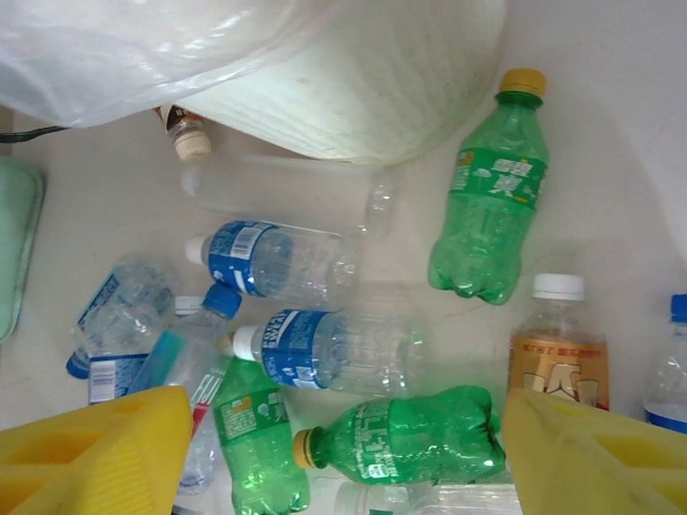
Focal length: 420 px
**Question:** The yellow cap near (521, 79) or the green bottle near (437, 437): which is farther from the fingertips of the gripper?
**Answer:** The yellow cap

**Question:** Quick one: in the image, is the green bottle right of the white cap near (556, 287) or left of it?
**Answer:** Left

**Question:** To reach the white cap near (556, 287), which vertical direction in the picture must the green bottle travel?
**Answer:** Up

**Question:** Would the fingertips stop short of the white cap near (556, 287) with the gripper advancing 11 centimeters?
**Answer:** Yep

